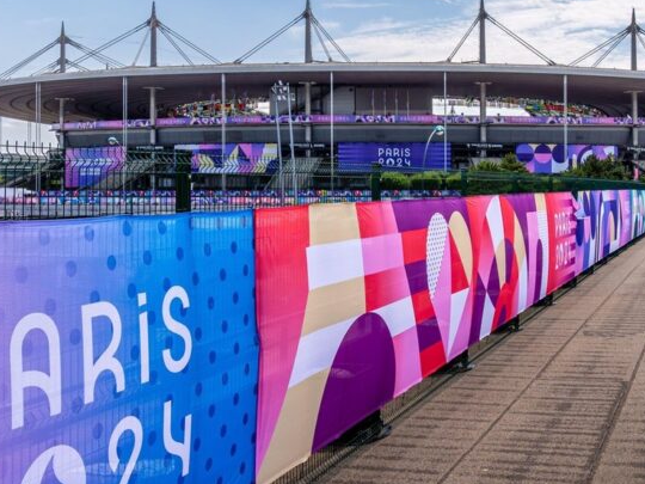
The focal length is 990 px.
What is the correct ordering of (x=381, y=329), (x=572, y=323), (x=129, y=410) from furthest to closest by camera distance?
(x=572, y=323) → (x=381, y=329) → (x=129, y=410)

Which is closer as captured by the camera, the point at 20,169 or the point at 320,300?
the point at 20,169

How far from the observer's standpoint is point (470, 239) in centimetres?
1183

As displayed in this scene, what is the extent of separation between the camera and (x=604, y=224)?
90.1ft

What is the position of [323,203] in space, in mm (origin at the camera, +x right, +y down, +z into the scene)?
(5, -305, 7972)

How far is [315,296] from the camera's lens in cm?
726

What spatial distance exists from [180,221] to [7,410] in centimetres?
175

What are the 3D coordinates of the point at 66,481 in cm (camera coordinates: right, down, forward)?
(-113, 105, 433)

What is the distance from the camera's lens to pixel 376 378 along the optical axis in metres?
8.55

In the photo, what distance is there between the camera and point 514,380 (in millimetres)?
11014

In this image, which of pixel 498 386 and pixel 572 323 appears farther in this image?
pixel 572 323

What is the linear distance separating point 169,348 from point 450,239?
623 cm

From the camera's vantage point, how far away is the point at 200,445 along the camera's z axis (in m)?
5.54

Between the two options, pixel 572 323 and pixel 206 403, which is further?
pixel 572 323

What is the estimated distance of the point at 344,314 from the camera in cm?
778

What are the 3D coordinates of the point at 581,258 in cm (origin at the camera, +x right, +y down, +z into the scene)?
(592, 39, 2266)

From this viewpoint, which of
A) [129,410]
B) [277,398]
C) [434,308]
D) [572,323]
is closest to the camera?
[129,410]

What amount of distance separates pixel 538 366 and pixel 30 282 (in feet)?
28.7

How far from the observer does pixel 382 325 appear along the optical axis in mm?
8686

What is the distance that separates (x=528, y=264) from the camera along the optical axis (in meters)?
15.7

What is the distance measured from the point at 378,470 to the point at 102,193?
3.02 metres

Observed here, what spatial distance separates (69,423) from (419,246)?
5914 mm

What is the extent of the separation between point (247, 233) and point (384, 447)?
280 cm
